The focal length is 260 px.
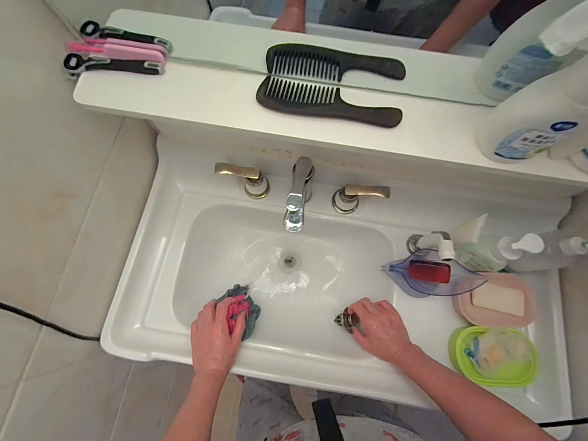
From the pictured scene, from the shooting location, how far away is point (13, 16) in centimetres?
29.9

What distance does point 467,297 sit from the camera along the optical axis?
551 millimetres

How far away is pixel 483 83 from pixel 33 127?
60.6 cm

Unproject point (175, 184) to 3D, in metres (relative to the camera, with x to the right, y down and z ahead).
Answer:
(-0.280, -0.085, 0.615)

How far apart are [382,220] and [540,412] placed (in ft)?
1.52

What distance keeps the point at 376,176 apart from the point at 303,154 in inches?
6.71

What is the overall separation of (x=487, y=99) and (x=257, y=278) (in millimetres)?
594

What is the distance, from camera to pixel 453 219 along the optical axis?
59.9cm

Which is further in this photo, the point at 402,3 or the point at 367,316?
the point at 402,3

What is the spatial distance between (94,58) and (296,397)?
879mm

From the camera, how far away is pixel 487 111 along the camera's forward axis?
0.32m

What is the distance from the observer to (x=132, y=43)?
357 mm

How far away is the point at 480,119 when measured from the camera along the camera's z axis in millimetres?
332

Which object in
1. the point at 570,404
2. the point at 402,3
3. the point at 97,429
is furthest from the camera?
the point at 402,3

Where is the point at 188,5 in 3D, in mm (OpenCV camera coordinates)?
(-252, -513, 621)

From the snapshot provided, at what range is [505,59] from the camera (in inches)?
12.67

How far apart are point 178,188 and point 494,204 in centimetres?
70.7

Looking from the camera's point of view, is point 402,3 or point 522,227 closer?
point 522,227

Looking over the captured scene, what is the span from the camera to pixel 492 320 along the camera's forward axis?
535mm

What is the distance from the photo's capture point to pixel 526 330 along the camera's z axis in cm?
53.4

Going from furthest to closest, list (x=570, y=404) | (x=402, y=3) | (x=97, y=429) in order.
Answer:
1. (x=402, y=3)
2. (x=97, y=429)
3. (x=570, y=404)

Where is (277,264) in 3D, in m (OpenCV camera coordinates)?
(-0.044, 0.121, 0.714)

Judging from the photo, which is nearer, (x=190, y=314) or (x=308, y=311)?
(x=190, y=314)
